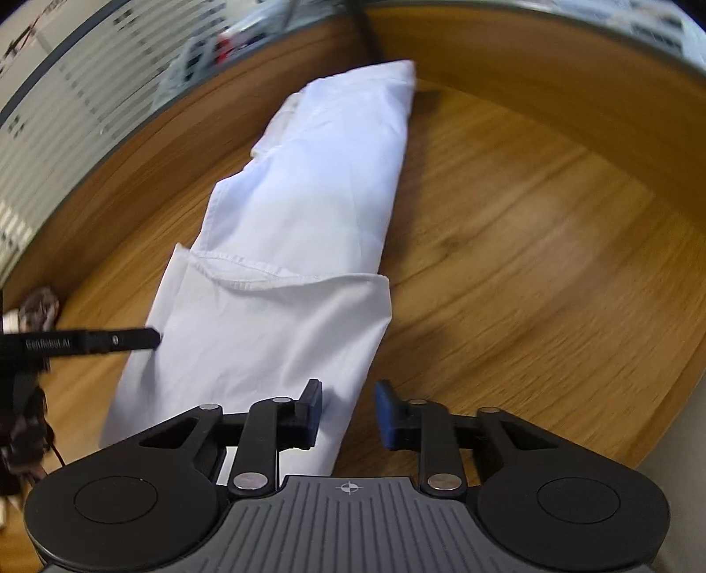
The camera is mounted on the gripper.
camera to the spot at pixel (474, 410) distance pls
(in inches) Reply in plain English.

Seen from the camera, the spot at pixel (474, 410) lies at a depth of 6.4 inches.

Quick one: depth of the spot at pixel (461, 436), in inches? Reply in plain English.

The z-distance from the camera to the spot at pixel (461, 436) is 3.2 inches.

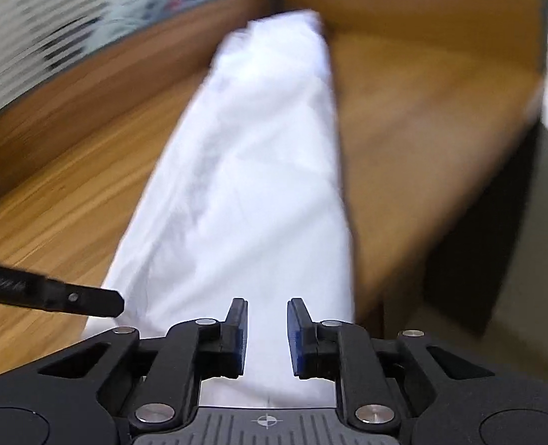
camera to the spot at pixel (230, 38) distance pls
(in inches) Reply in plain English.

Seen from the camera, the spot at pixel (230, 38) lies at a depth of 26.9 inches.

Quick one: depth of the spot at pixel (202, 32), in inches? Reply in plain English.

The z-distance from the camera to the spot at pixel (202, 32) is 27.8 inches.

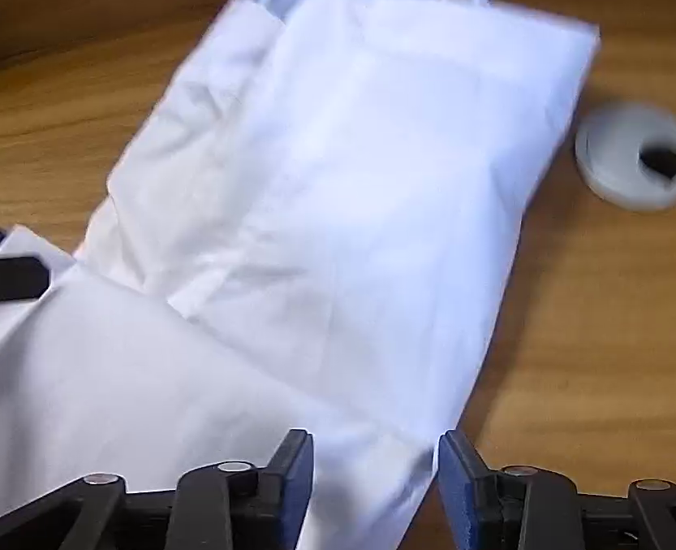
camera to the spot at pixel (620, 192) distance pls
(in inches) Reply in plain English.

Seen from the camera, the spot at pixel (620, 192) lies at a depth of 9.7 inches.

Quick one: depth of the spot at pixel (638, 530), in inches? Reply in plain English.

The z-distance from the camera to the spot at pixel (638, 530) is 2.9 inches.

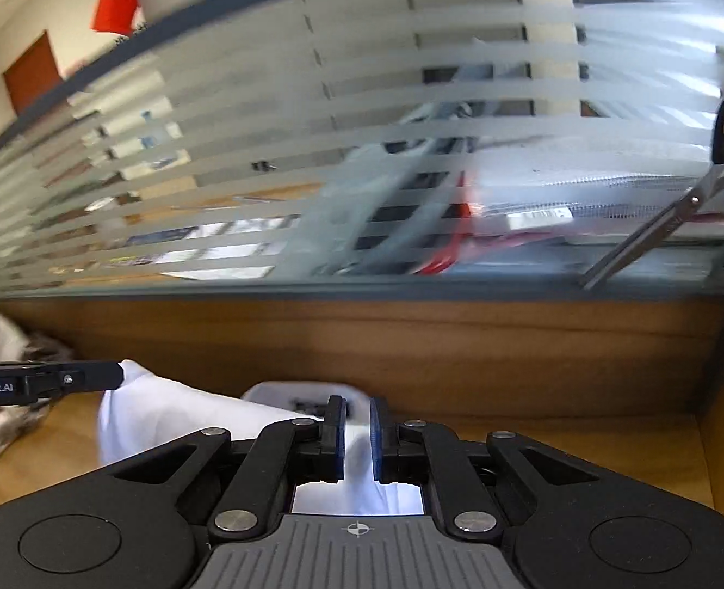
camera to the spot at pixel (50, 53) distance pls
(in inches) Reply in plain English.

Seen from the camera, the spot at pixel (50, 53) lies at a depth of 83.2 inches.

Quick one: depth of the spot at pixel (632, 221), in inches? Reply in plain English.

The z-distance from the camera to the spot at pixel (632, 221) is 8.3 inches.

